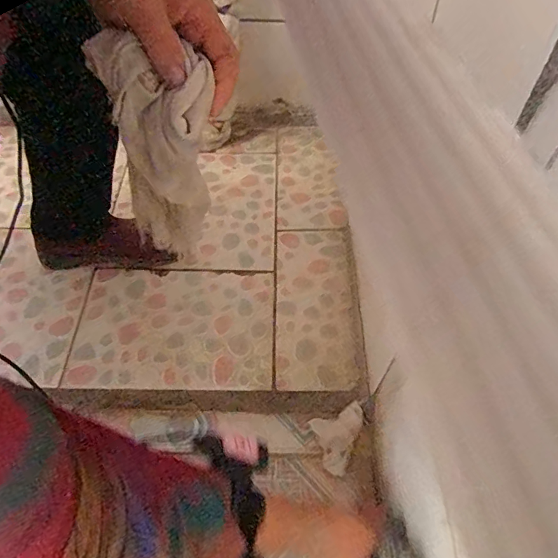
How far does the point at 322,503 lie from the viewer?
0.532 meters

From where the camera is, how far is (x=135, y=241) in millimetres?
724

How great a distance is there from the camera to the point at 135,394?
0.615 m

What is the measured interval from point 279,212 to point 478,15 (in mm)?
443

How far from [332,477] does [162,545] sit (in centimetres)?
28.7

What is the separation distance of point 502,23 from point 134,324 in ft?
1.975

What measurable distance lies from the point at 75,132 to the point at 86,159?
42 mm

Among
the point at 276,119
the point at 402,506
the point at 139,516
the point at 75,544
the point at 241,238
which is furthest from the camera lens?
the point at 276,119

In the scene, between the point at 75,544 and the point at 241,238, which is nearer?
the point at 75,544

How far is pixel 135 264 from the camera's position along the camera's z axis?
0.729m

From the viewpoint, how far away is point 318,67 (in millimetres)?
884

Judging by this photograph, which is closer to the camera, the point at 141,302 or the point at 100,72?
the point at 100,72

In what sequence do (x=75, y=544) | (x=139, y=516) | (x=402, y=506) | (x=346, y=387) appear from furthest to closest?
(x=346, y=387), (x=402, y=506), (x=139, y=516), (x=75, y=544)

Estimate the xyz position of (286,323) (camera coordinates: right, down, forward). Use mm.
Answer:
(11, 69, 681)

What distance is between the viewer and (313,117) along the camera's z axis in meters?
0.923

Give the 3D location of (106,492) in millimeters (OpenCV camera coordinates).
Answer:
(-112, 139, 290)

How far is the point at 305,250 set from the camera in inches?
30.19

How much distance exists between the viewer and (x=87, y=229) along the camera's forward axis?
2.375 feet

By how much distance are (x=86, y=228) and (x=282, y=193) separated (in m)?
0.352

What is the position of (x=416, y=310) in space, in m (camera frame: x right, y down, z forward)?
(0.212, 0.048, 0.684)

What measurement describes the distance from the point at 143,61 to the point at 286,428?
18.18 inches

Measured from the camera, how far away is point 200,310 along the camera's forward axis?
696 millimetres

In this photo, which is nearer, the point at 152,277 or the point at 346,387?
the point at 346,387
